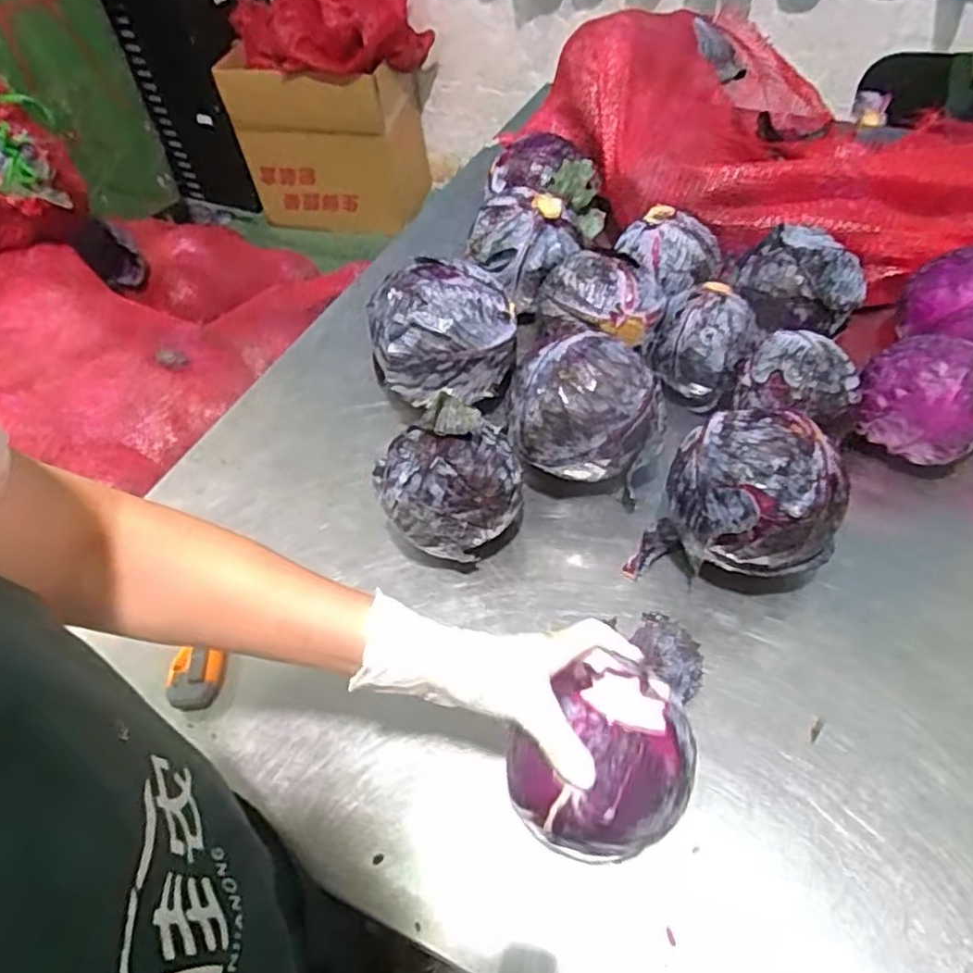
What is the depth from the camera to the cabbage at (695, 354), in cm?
70.2
